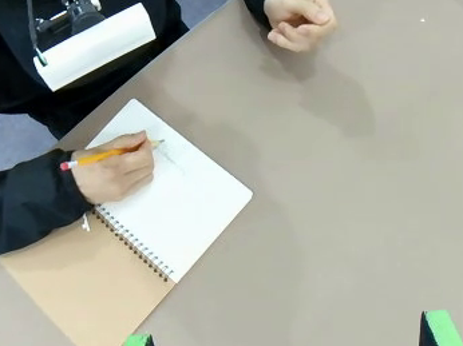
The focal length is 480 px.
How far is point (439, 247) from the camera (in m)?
0.561
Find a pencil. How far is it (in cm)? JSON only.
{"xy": [70, 164], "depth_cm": 53.5}
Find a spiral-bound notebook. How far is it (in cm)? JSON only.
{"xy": [97, 281], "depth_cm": 56.3}
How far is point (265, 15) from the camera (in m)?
0.605
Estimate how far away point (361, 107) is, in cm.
61.4
